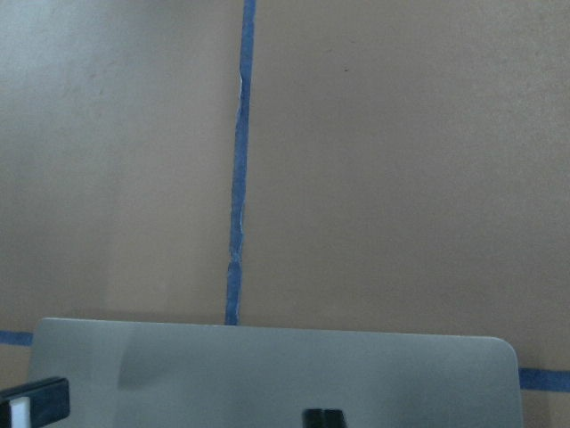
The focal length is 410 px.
From point (400, 354), how far is point (60, 255) in inches? Number only.
10.3
I'd like to know the distance between point (447, 324) and point (56, 99). Measure in inches. Number only.
14.2
Is point (525, 301) in excess of 6 inches from the lens? Write 1 for yes and 0 for no.
1
Could you tell me how far apart point (556, 357) and point (525, 301) really are in inches? Number only.
1.1
